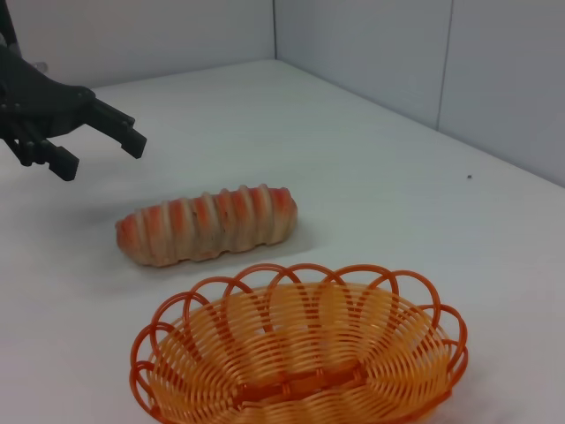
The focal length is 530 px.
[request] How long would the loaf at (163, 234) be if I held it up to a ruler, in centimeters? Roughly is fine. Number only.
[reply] 14
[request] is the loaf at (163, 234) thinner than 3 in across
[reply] yep
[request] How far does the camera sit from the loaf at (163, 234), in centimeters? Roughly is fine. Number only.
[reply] 41
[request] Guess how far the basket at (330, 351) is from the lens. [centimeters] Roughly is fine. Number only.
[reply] 32
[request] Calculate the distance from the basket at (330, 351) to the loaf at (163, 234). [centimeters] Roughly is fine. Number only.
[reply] 16
